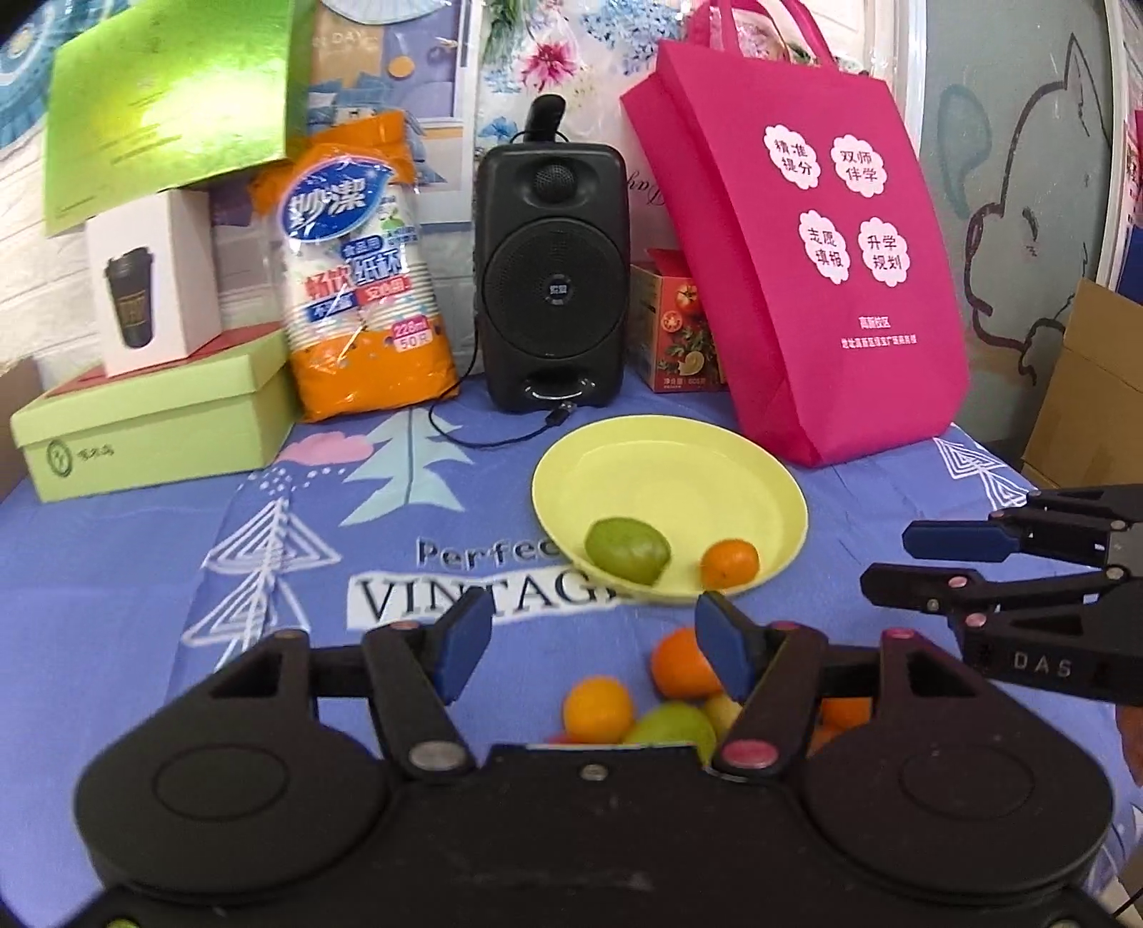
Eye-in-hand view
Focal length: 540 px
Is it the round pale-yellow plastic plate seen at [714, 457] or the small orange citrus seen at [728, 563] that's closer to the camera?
small orange citrus
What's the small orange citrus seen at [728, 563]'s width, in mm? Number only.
35
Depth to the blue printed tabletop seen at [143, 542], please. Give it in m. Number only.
0.280
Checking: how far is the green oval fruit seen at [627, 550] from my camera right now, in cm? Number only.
28.7
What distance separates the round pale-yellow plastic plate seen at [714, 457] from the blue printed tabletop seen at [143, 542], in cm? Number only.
44.1
